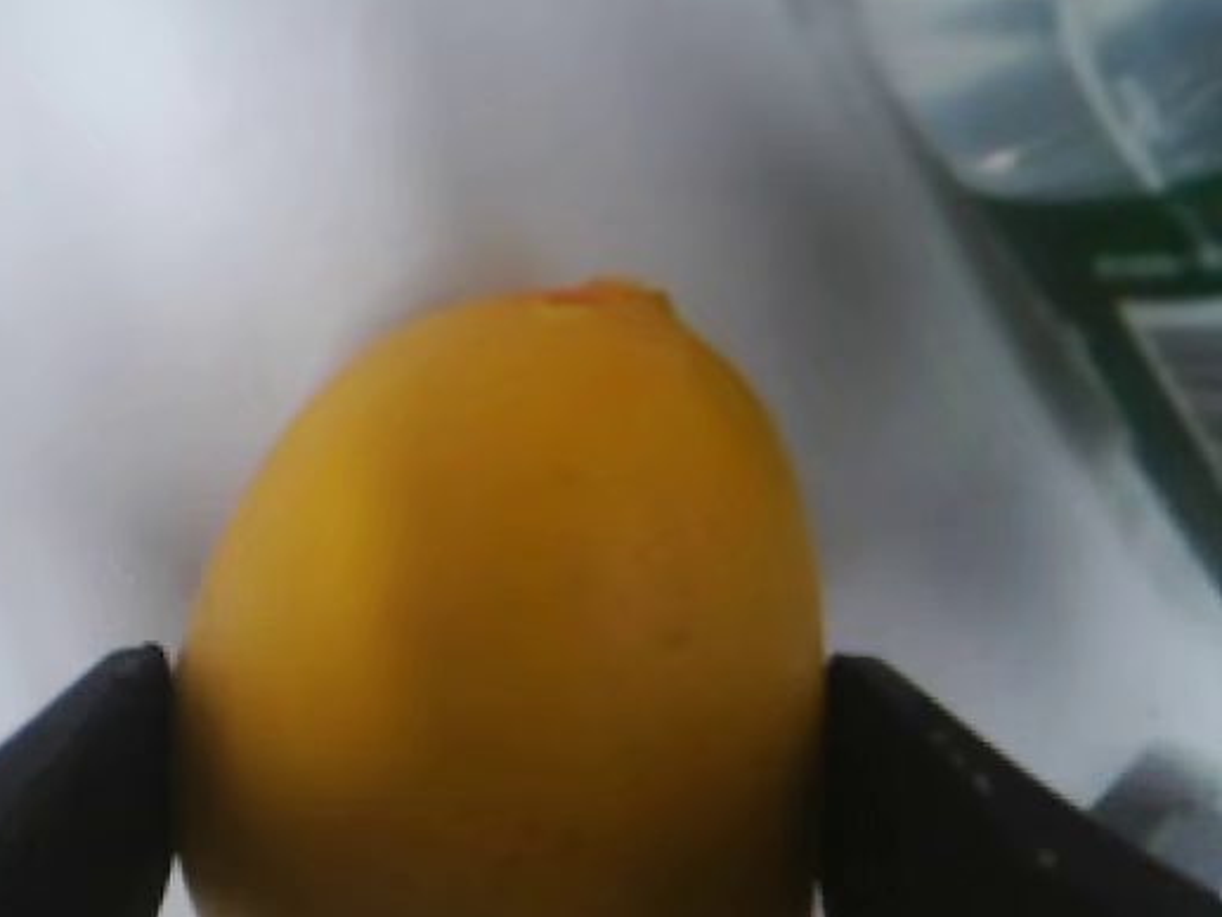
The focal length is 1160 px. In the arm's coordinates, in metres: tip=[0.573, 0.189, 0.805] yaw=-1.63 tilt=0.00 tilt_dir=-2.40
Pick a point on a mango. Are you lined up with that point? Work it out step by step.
Mango: at (502, 686)
Spot straight below the gripper: (492, 772)
Error right in the picture: about 0.000 m
Error up in the picture: about 0.024 m
Picture right, in the arm's axes = (cos(yaw), sin(yaw)) = (cos(-1.63), sin(-1.63)) = (-0.059, -0.998)
Picture up, in the arm's axes = (-sin(yaw), cos(yaw)) = (0.998, -0.059)
Move = error right * picture right + error up * picture up = 0.000 * (-0.059, -0.998) + 0.024 * (0.998, -0.059) = (0.024, -0.001) m
New position = tip + move = (0.573, 0.189) + (0.024, -0.001) = (0.597, 0.188) m
Distance to move = sqrt(0.024^2 + (-0.001)^2) = 0.024 m
Lined up (within 0.02 m)? 0.024 >= 0.02, so no
